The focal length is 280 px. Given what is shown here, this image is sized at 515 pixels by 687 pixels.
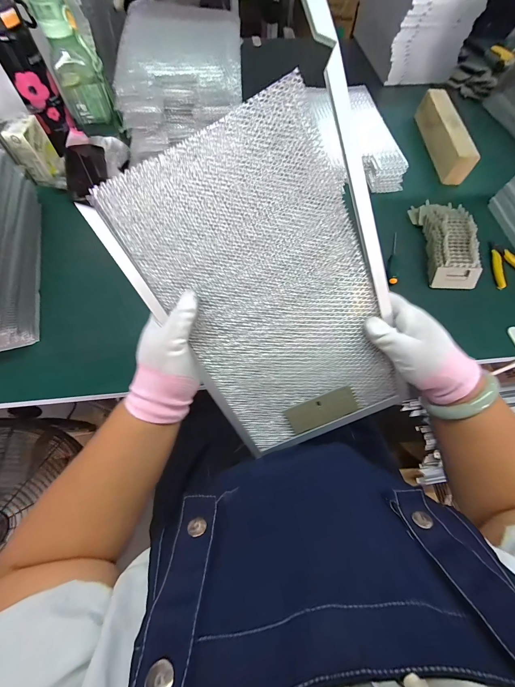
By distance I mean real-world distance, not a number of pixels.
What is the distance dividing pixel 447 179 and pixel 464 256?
0.28 m

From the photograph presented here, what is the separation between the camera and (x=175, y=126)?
52.6 centimetres

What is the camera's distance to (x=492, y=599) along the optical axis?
0.16 metres

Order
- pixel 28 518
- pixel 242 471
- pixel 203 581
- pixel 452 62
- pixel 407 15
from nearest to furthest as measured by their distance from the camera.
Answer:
pixel 203 581 < pixel 28 518 < pixel 242 471 < pixel 407 15 < pixel 452 62

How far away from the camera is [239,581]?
184 millimetres

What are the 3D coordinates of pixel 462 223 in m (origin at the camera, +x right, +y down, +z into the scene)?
(0.408, -0.239, 0.549)

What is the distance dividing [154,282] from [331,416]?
25.2cm

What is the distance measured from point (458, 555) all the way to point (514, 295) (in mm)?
659

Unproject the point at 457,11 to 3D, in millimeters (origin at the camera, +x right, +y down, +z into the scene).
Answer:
(515, -855, 712)

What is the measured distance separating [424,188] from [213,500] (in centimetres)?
81.8

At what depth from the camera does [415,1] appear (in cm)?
69.2

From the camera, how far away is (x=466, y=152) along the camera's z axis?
0.61 meters

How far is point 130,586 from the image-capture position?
20.3 cm

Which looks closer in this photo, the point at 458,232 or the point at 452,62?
the point at 458,232

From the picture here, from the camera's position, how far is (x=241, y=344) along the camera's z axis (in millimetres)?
305

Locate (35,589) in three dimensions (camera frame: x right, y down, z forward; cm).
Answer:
(-19.7, 21.8, 24.6)

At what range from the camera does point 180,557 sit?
0.19 meters

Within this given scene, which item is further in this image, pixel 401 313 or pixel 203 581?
pixel 401 313

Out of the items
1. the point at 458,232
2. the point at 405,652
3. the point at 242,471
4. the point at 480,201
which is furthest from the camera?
the point at 480,201

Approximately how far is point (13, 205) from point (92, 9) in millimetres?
481

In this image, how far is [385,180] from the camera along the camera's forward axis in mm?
621

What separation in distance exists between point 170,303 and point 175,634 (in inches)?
9.61

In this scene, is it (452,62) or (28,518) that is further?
(452,62)
